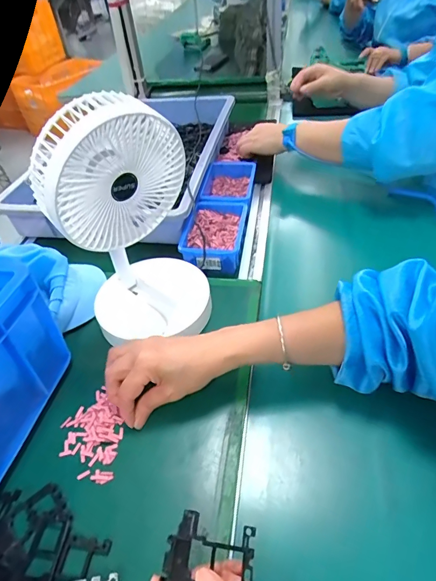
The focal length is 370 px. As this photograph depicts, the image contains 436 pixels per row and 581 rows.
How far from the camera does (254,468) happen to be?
1.296ft

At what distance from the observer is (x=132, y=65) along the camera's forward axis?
113.0cm

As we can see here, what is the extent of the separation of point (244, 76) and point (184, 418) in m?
1.139

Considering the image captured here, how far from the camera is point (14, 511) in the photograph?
359mm

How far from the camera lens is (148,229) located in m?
0.458

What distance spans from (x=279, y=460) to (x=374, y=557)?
0.376 ft

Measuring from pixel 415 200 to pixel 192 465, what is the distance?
62.0 cm

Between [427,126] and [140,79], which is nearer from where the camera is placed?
[427,126]

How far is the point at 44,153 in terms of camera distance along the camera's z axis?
1.107ft

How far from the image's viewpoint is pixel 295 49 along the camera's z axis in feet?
4.374

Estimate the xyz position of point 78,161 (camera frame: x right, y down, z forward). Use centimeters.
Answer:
(-14.9, -13.8, 40.0)

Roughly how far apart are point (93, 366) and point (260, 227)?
1.258 ft

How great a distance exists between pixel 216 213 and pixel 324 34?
110.8 centimetres

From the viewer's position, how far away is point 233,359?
0.399m

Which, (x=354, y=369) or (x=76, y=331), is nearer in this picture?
(x=354, y=369)

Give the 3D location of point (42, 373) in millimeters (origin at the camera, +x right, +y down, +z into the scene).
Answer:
(-199, 94, 423)

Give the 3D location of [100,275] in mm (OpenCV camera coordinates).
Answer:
(-188, -25, 597)

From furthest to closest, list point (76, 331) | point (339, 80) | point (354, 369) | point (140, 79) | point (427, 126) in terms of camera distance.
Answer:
1. point (140, 79)
2. point (339, 80)
3. point (427, 126)
4. point (76, 331)
5. point (354, 369)

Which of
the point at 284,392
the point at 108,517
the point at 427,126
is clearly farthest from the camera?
the point at 427,126

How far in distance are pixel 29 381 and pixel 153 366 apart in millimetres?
145

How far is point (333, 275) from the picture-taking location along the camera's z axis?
759mm

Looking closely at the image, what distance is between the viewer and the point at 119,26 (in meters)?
1.031

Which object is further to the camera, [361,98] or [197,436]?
[361,98]
